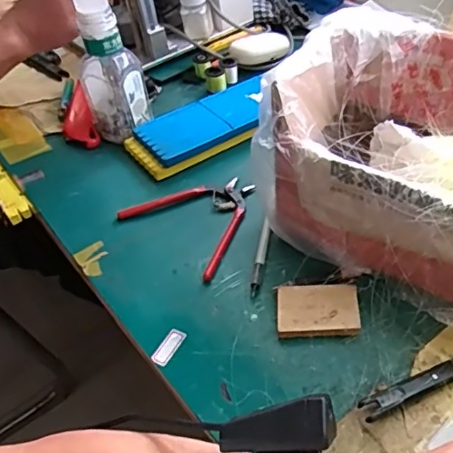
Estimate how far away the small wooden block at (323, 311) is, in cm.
48.0
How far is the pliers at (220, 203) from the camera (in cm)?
56.5
